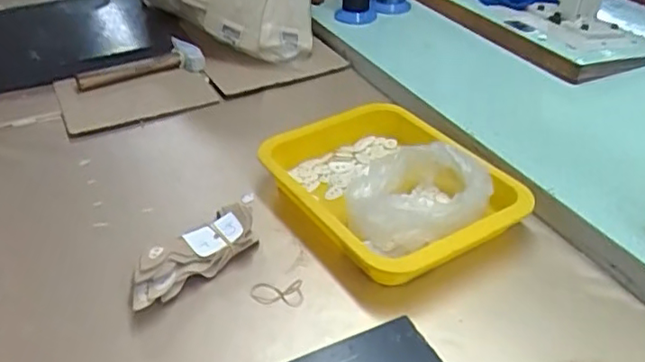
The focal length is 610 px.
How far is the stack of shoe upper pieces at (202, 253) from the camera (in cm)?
57.3
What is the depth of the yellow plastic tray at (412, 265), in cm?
65.4
